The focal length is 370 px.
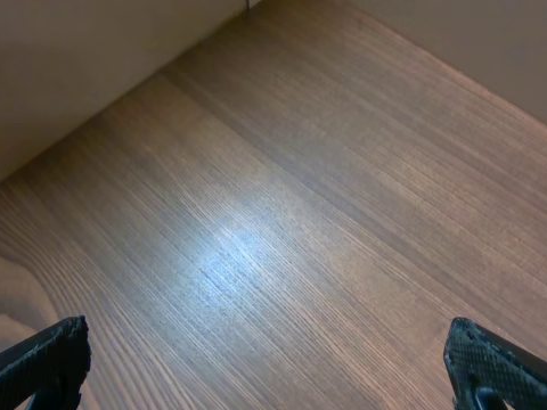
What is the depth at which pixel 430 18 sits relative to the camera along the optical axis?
0.487 metres

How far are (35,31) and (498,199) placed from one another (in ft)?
1.758

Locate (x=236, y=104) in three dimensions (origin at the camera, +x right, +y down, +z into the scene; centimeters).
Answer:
(-5.0, -13.5, 49.5)

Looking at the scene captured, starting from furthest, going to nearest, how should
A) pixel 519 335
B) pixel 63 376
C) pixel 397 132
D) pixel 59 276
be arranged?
1. pixel 397 132
2. pixel 59 276
3. pixel 519 335
4. pixel 63 376

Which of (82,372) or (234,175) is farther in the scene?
(234,175)

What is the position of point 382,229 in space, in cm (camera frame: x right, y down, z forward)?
(12.1, 2.7, 41.2)

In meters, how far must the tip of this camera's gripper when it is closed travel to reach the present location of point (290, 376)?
0.289

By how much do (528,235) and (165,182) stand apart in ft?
1.365

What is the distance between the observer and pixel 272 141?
0.467m

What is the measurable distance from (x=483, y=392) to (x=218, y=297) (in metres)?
0.327

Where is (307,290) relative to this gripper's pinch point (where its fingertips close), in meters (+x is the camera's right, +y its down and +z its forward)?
(0.036, 0.056, 0.291)

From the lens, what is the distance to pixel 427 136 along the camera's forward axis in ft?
1.519

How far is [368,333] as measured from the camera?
0.366 metres

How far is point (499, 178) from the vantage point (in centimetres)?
43.4

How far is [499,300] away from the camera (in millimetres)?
376

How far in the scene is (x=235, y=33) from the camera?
0.554m

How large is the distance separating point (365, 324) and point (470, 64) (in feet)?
1.207

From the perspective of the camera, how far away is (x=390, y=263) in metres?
0.395

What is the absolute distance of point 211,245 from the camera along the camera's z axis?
411 mm

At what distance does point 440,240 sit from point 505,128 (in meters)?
0.184

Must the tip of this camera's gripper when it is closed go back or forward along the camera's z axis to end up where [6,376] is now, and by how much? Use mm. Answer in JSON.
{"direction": "back", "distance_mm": 29}

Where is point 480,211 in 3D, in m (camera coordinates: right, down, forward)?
(0.234, 0.007, 0.418)

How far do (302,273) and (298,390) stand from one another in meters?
0.112

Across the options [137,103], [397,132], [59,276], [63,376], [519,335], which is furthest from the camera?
[137,103]

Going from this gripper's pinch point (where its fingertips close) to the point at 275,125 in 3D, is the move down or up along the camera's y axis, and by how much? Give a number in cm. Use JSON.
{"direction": "up", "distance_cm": 13.6}

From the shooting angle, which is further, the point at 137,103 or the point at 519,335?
the point at 137,103
